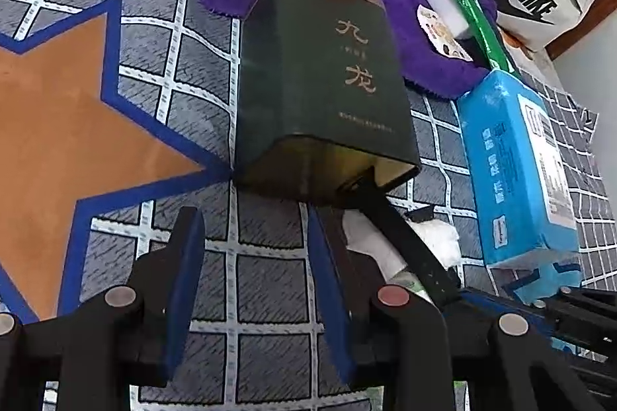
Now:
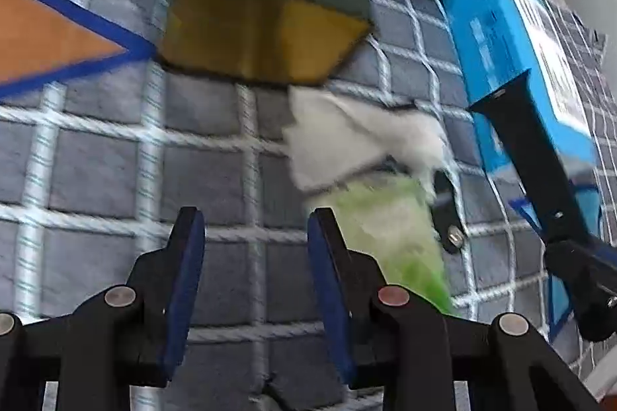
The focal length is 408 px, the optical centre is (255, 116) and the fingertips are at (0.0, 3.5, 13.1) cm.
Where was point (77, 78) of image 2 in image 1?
[164, 194]
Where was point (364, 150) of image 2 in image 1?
[396, 263]
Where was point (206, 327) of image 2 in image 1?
[276, 401]
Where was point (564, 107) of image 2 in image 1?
[555, 208]
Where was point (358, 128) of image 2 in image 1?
[392, 243]
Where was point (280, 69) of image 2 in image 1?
[330, 185]
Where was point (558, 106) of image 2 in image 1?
[551, 208]
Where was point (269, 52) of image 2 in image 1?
[322, 171]
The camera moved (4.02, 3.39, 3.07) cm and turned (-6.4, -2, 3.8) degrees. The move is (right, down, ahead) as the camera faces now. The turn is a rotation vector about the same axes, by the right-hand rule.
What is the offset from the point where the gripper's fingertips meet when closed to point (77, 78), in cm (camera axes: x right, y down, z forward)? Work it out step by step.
Match in image 1: (164, 194)
Lens distortion: too large to triangulate
Depth by eye ~ 15.7 cm
Right of the camera ~ -7.4 cm
Down from the camera ~ -1.6 cm
From the fingertips = (right, down, depth) - fingertips = (-7.4, -1.6, 15.7) - (0.0, 3.5, 13.1) = (-7.4, -5.1, 2.6) cm
Between the fingers? no
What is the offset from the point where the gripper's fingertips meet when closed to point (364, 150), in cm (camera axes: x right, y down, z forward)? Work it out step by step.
Match in image 1: (396, 263)
Lens distortion: too large to triangulate
Depth by eye ~ 19.0 cm
Right of the camera = (x - centre x) * depth / focal length = (364 - 255) * 19.0 / 408 = 5.1 cm
Down from the camera = (y - centre y) * depth / focal length = (150 - 116) * 19.0 / 408 = 1.6 cm
From the fingertips = (right, down, depth) - fingertips = (5.1, 1.6, 19.0) - (0.0, 3.5, 13.1) = (5.1, -1.9, 5.9) cm
Between the fingers? no
